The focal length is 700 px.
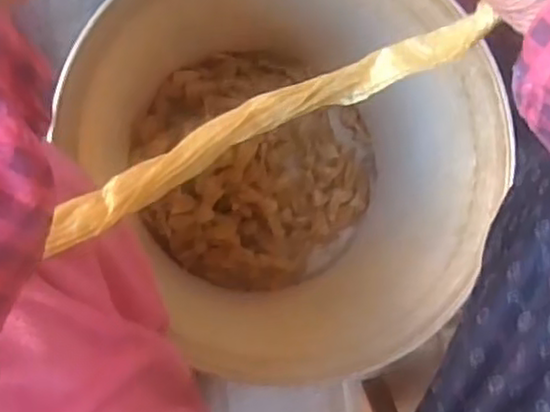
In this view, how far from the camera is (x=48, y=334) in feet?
1.081

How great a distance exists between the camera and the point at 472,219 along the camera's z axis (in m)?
0.499

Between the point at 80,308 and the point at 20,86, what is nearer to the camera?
the point at 20,86

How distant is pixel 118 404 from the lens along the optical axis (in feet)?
1.163

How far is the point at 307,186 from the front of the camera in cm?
77.2

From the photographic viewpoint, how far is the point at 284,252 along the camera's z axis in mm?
763

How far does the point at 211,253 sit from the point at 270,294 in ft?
0.248

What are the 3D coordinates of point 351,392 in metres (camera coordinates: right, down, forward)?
(0.088, 0.214, 0.807)

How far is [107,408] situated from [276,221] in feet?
1.331

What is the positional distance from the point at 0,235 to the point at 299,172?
55.4 centimetres

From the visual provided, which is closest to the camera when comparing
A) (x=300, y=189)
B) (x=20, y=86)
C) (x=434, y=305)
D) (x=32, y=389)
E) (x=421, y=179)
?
(x=20, y=86)

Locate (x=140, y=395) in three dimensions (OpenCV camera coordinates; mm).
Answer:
(-70, 99, 367)

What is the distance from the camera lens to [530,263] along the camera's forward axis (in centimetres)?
34.1

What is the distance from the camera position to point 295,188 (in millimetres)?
775

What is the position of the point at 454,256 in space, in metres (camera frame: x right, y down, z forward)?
(0.129, 0.036, 0.502)

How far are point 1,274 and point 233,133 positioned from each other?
0.420 feet

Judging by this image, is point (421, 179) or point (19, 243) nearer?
point (19, 243)

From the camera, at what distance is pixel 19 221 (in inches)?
9.30

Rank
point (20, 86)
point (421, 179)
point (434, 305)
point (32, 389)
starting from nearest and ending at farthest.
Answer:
point (20, 86), point (32, 389), point (434, 305), point (421, 179)

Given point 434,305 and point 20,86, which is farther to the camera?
point 434,305

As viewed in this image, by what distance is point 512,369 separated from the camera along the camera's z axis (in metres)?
0.328

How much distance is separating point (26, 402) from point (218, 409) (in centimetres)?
49.6

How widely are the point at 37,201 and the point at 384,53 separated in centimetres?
18.9
